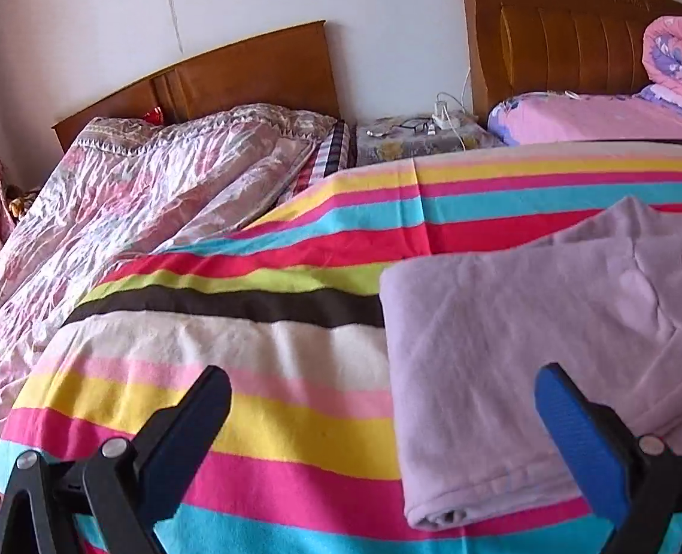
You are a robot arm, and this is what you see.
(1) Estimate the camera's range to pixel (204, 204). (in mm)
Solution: Approx. 946 millimeters.
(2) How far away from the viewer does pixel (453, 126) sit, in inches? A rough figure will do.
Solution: Approx. 51 inches.
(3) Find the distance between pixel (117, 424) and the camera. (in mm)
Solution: Approx. 255 millimeters.
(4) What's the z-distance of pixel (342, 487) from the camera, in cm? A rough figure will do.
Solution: Approx. 21 centimeters.
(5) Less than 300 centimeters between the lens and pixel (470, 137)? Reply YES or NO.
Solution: YES.
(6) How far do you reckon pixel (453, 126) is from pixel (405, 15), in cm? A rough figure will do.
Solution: Approx. 56 centimeters.
